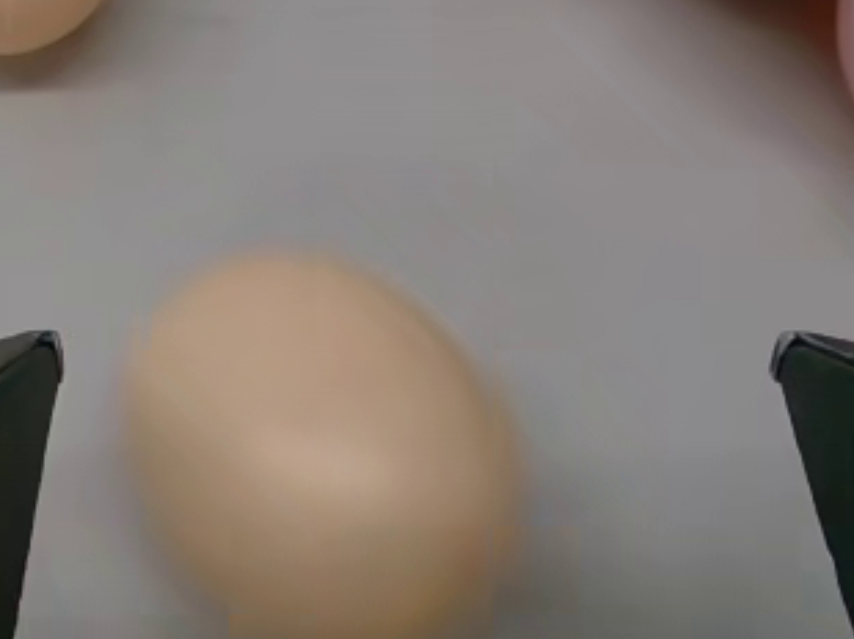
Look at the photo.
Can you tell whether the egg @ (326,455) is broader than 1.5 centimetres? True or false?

true

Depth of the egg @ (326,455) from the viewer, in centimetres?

roughly 10.2 centimetres

